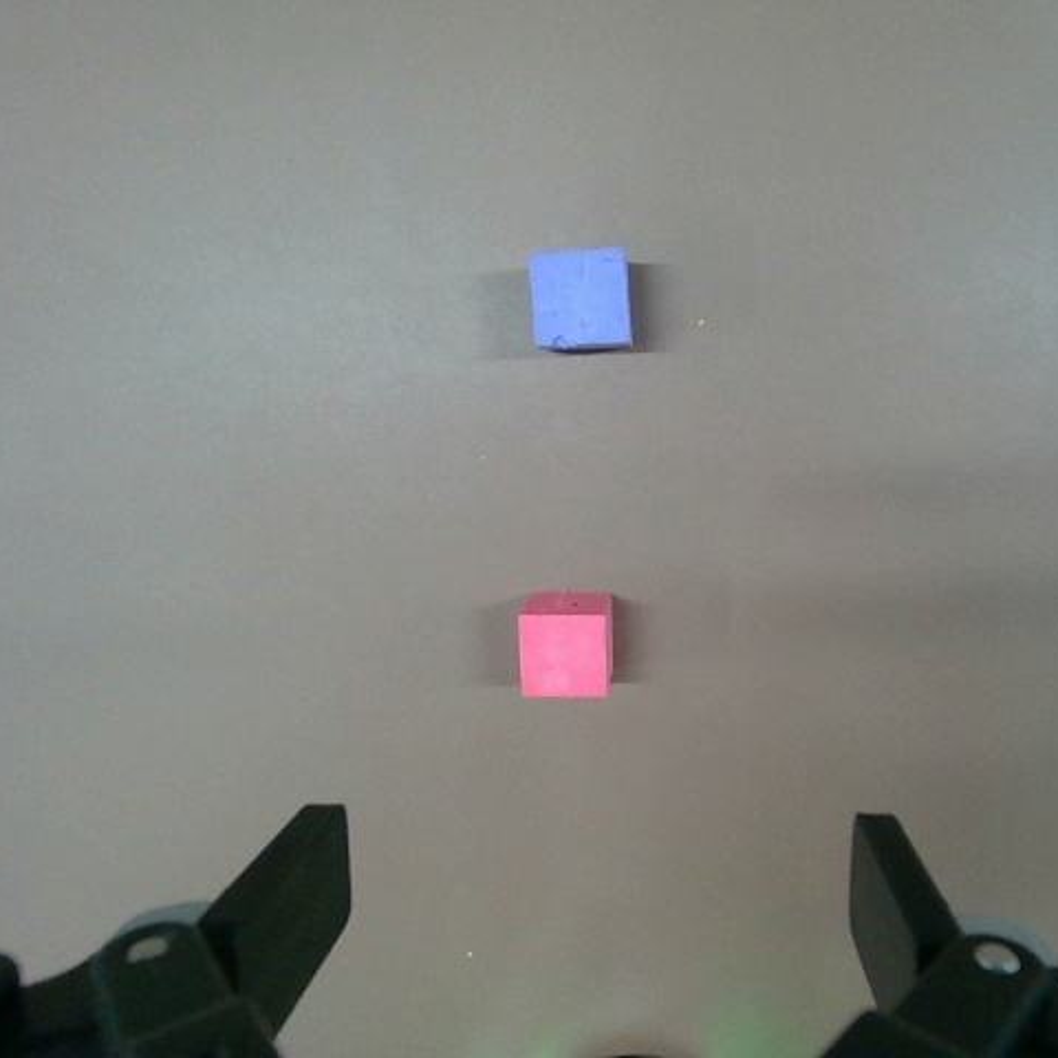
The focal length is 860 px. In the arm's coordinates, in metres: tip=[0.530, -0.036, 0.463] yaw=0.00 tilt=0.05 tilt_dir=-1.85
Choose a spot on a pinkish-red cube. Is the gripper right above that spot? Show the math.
Pinkish-red cube: pixel (567, 627)
Where the gripper would land: (650, 536)
Error right in the image ≈ -0.056 m
Error up in the image ≈ -0.054 m
Image right, in the arm's axes = (cos(yaw), sin(yaw)) = (cos(0.00), sin(0.00)) = (1.000, 0.000)
Image up, in the arm's axes = (-sin(yaw), cos(yaw)) = (0.000, 1.000)
Move = error right × image right + error up × image up = -0.056 × (1.000, 0.000) + (-0.054) × (0.000, 1.000) = (-0.056, -0.054) m
New position = tip + move = (0.530, -0.036) + (-0.056, -0.054) = (0.474, -0.090) m
Distance to move = √((-0.056)² + (-0.054)²) = 0.078 m
Lined up (within 0.02 m)? 0.078 ≥ 0.02, so no
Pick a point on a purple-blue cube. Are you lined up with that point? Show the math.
Purple-blue cube: pixel (576, 285)
Where the gripper would land: (650, 536)
Error right in the image ≈ -0.042 m
Error up in the image ≈ 0.170 m
Image right, in the arm's axes = (cos(yaw), sin(yaw)) = (cos(0.00), sin(0.00)) = (1.000, 0.000)
Image up, in the arm's axes = (-sin(yaw), cos(yaw)) = (0.000, 1.000)
Move = error right × image right + error up × image up = -0.042 × (1.000, 0.000) + 0.170 × (0.000, 1.000) = (-0.042, 0.170) m
New position = tip + move = (0.530, -0.036) + (-0.042, 0.170) = (0.488, 0.134) m
Distance to move = √((-0.042)² + 0.170²) = 0.175 m
Lined up (within 0.02 m)? 0.175 ≥ 0.02, so no
